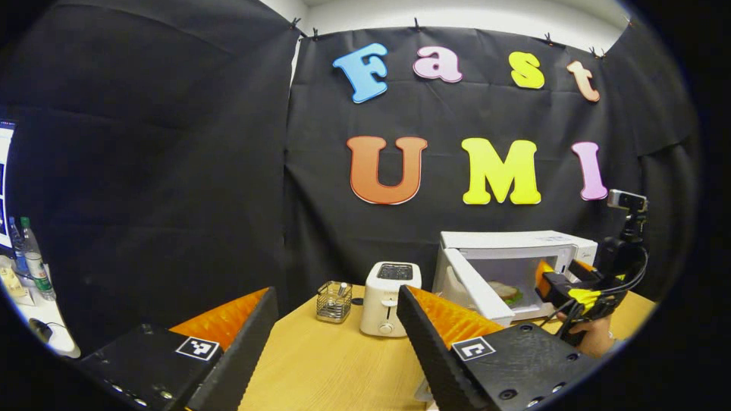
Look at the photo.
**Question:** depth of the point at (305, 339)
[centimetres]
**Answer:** About 44.9 centimetres from the camera.

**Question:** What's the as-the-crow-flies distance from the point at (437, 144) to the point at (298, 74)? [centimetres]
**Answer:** That's roughly 75.6 centimetres.

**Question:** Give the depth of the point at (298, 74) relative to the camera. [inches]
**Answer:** 38.7 inches.

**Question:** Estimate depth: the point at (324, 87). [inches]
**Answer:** Estimated at 38.9 inches.

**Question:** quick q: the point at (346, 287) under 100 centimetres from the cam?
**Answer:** Yes

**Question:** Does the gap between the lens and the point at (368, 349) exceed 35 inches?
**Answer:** No

